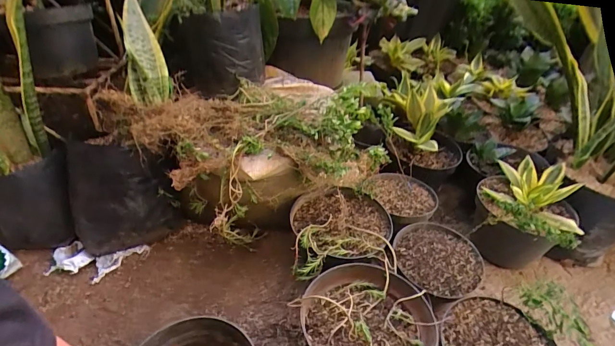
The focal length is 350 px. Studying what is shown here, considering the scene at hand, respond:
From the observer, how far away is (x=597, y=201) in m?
0.63

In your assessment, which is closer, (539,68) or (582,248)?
(582,248)

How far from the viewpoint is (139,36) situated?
65.2 centimetres

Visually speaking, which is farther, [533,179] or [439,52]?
[439,52]

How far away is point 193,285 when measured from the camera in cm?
65.3

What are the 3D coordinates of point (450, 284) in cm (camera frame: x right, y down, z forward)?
(22.6, 17.6, 55.4)

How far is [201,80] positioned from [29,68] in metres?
0.28

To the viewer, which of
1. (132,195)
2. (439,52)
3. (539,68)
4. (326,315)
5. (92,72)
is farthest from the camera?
(439,52)

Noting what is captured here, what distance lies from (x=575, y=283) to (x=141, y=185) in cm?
85.6

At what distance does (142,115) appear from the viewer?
617 mm

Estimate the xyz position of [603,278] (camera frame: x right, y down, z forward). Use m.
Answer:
(0.585, 0.210, 0.695)

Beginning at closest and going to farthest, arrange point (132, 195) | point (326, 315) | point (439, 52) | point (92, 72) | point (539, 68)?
point (326, 315) → point (132, 195) → point (92, 72) → point (539, 68) → point (439, 52)

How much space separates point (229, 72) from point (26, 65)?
33.4 cm

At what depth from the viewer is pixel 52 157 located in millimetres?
681

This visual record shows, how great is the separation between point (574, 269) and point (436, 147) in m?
0.37

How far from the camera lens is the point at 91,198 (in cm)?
63.1

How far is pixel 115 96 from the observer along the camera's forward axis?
0.60 metres

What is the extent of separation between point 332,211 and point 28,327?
18.82 inches

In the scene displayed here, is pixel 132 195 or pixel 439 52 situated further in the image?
pixel 439 52

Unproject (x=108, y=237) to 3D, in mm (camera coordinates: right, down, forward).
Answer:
(-368, 120, 650)

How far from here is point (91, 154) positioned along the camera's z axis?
2.005ft

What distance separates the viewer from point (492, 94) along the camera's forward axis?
3.309 feet

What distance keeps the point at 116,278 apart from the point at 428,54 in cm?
109.4
